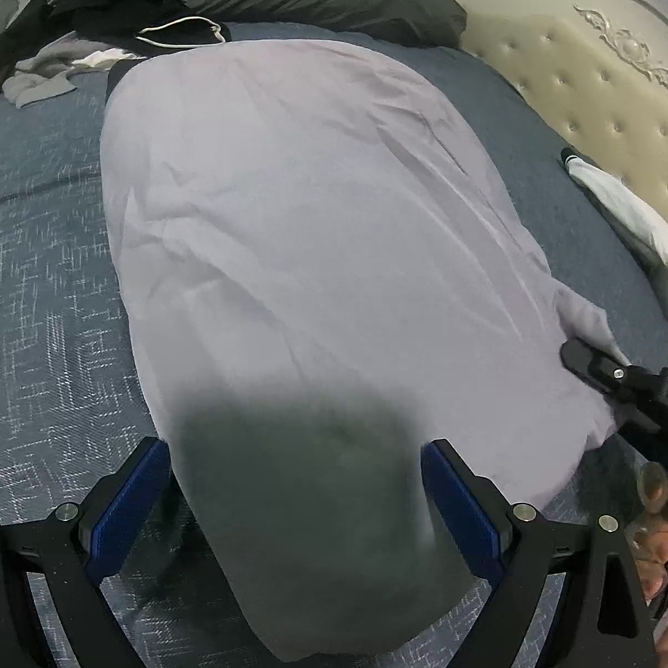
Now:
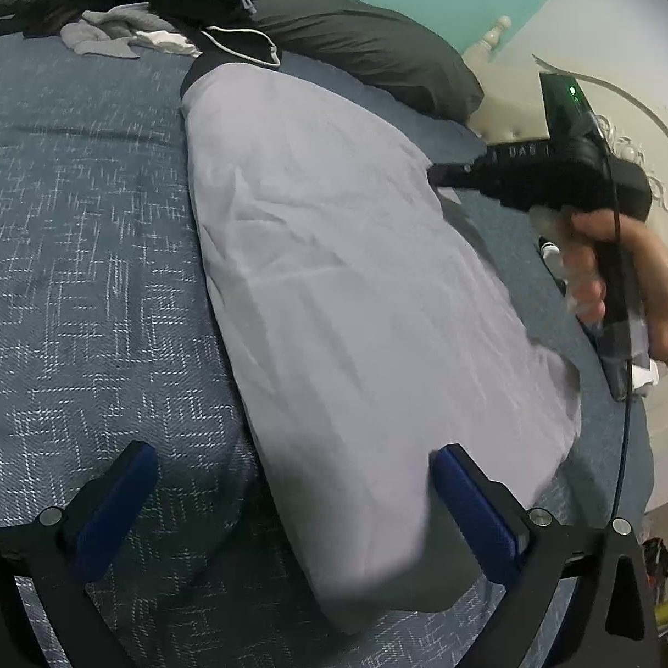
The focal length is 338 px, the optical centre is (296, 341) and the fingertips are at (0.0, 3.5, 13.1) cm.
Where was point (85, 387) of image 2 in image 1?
[42, 439]
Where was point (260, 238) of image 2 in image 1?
[148, 268]
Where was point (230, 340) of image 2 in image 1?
[142, 377]
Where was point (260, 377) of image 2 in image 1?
[162, 414]
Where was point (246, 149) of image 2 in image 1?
[138, 163]
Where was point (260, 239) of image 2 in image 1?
[148, 269]
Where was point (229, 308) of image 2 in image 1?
[135, 344]
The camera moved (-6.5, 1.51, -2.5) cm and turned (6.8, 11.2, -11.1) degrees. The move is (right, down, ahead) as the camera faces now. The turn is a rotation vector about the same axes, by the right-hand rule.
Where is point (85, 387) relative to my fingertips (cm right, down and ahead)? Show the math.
Match in image 1: (42, 439)
Lens distortion: too large to triangulate
Depth ~ 11.6 cm
Right of the camera ~ -8.5 cm
Down from the camera ~ 1.8 cm
Offset = (right, down, depth) - fingertips = (-8.5, 1.8, 11.6) - (0.0, 3.5, 13.1) = (-8.5, -1.7, -1.5) cm
Is that point where the fingertips would close? no
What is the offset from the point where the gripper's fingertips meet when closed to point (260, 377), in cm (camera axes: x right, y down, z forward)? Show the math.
Match in image 1: (162, 414)
Lens distortion: small
Without the rotation = (162, 414) rotated by (-6.8, -11.2, 11.1) degrees = (54, 429)
Shift in x = 54 - 260 = -206 px
Pixels from centre = 54 - 296 = -242 px
Depth = (focal length * move right - pixels from centre * move ahead) / shift = (338 * (-6.5) - (-242) * (-2.5)) / (-206) = (-2197 - 605) / (-206) = -2802 / (-206) = 13.6 cm
Right of the camera = (x - centre x) * depth / focal length = (260 - 296) * 13.6 / 338 = -1.4 cm
Down from the camera = (y - centre y) * depth / focal length = (377 - 341) * 13.6 / 338 = 1.4 cm
Offset = (right, down, depth) - fingertips = (-1.4, 1.4, 13.6) - (0.0, 3.5, 13.1) = (-1.4, -2.1, 0.5) cm
Is that point where the fingertips would close? maybe
